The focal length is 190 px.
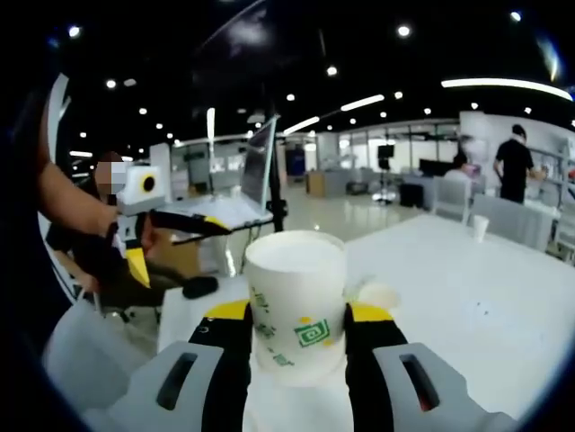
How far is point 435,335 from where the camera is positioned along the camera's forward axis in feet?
0.73

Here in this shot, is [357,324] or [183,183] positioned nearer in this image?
[357,324]

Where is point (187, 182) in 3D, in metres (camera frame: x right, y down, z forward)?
(-3.648, -1.211, 5.493)

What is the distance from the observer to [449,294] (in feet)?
1.00

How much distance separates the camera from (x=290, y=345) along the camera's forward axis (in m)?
0.09

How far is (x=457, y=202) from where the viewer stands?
1.53 m

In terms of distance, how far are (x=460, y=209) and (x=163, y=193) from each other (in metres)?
2.37

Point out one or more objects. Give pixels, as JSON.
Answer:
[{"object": "white desk", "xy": [467, 297]}]

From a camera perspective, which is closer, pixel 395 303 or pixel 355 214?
pixel 395 303

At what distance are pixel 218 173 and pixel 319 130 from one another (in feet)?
11.41

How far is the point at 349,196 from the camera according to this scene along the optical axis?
553.9cm

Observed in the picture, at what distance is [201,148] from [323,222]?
4718 mm

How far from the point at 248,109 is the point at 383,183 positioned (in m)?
4.22

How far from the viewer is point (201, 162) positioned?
5.50 m

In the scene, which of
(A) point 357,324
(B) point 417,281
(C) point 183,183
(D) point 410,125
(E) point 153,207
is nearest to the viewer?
(A) point 357,324

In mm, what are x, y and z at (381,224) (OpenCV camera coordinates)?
(1507, 103, 3185)

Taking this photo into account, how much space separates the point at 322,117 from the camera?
16.916 ft

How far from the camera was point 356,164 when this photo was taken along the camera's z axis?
219.78 inches
